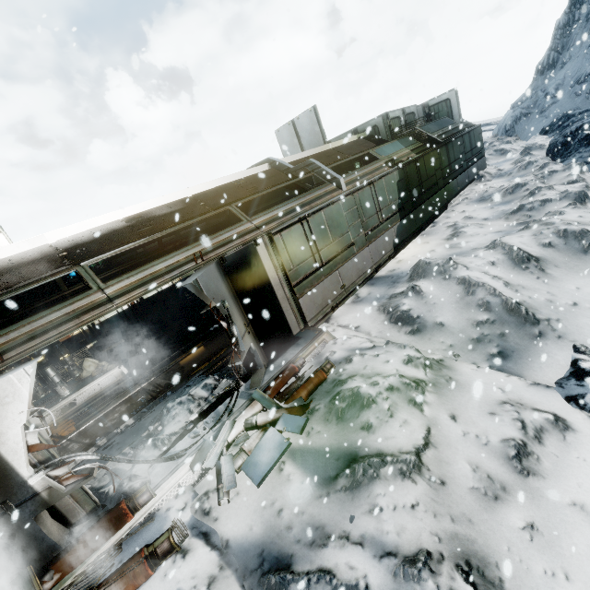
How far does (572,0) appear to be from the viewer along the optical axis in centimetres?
2591

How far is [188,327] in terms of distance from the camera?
12289 mm

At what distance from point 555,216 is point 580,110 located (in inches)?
859

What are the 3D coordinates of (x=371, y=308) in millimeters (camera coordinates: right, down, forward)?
(2109, 371, 8180)

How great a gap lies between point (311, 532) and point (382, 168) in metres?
11.1

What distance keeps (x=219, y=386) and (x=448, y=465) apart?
4763mm

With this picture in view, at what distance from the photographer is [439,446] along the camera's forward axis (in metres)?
4.16

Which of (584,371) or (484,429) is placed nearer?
(484,429)

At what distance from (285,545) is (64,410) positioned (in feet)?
37.7

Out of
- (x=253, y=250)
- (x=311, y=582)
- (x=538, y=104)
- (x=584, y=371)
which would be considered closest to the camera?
(x=311, y=582)

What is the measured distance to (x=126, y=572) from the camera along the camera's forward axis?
3.61 meters

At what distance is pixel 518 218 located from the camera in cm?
1081

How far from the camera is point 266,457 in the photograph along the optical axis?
470cm

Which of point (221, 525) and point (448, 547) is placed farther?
point (221, 525)

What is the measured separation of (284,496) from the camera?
169 inches

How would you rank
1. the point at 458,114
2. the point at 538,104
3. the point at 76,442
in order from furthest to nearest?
the point at 538,104, the point at 458,114, the point at 76,442

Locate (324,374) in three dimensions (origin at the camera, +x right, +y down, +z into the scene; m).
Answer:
(0.58, 1.59, 5.89)

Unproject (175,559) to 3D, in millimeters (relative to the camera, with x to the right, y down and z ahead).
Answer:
(-1535, 3396, 3793)

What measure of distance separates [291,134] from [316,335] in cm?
1530

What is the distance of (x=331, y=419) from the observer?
197 inches

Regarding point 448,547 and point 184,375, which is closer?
point 448,547

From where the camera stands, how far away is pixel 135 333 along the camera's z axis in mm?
12750

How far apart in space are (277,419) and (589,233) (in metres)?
9.21
